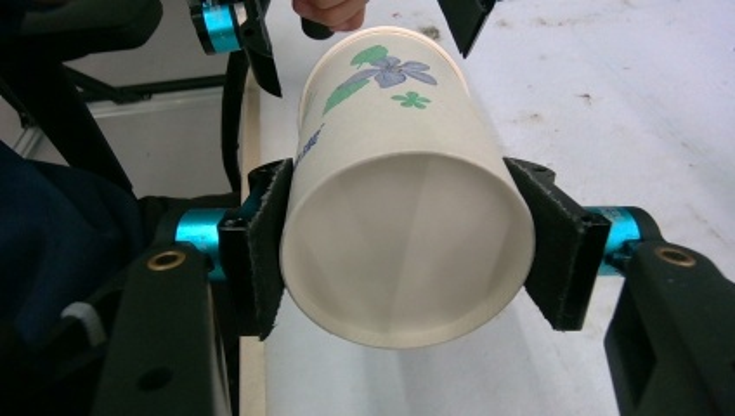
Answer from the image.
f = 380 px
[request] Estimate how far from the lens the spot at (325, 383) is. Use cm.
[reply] 18.0 cm
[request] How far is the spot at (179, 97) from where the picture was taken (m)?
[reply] 1.381 m
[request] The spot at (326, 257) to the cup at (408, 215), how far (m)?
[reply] 0.021 m
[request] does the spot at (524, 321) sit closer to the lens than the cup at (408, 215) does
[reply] no
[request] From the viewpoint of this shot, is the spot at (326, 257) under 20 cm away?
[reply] yes
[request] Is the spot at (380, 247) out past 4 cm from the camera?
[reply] yes
